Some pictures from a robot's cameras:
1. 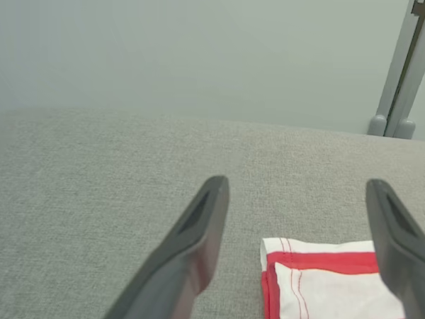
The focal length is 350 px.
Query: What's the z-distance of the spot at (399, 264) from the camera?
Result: 0.073 metres
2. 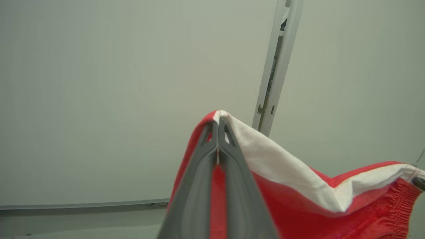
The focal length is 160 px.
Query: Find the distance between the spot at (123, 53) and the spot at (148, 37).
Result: 0.084 metres
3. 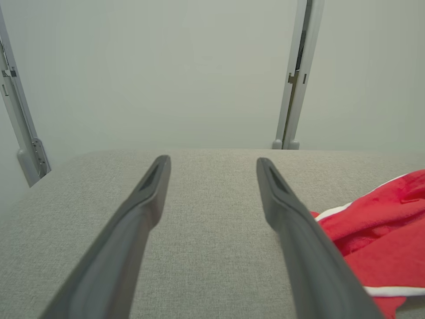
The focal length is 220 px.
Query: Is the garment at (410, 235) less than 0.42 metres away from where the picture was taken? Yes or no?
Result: Yes
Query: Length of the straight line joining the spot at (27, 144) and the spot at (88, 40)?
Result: 0.439 metres
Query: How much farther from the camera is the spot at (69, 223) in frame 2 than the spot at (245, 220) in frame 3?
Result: 0.238 metres
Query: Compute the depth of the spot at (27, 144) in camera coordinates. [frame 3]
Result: 0.752 metres
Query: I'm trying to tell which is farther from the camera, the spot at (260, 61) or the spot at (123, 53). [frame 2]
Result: The spot at (260, 61)
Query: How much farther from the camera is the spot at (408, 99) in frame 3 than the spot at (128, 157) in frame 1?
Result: 0.477 metres
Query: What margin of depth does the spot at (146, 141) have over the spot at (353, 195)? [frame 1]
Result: 0.081 metres
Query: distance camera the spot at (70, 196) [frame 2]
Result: 0.559 metres
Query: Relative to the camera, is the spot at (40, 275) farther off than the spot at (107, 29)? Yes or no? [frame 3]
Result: No
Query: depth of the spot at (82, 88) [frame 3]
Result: 0.752 metres
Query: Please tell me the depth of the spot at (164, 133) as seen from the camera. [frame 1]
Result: 0.386 metres
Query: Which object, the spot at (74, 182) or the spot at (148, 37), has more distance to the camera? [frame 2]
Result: The spot at (74, 182)
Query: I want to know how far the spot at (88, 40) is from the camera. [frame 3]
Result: 0.681 metres
